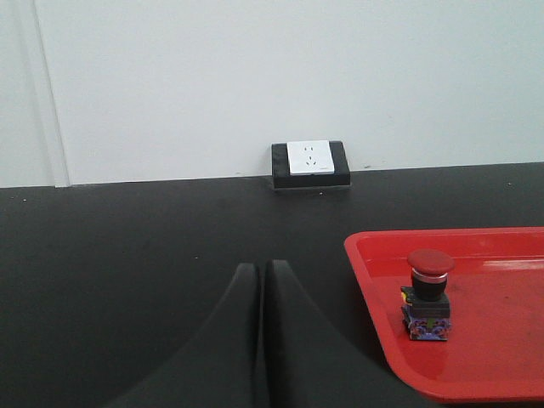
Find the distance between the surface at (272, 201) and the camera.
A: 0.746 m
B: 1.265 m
A
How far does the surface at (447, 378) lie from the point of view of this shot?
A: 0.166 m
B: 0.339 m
B
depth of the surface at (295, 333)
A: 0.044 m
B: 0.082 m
B
